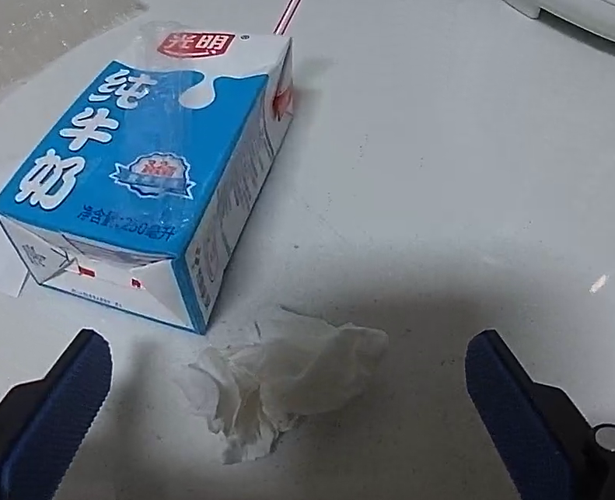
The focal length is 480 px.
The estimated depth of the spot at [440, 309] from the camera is 14.6 cm.
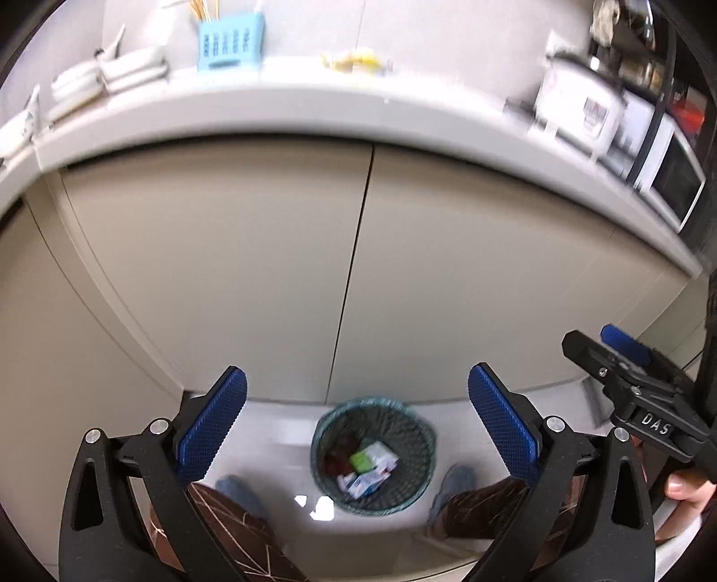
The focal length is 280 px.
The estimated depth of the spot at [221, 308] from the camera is 37.5 cm.
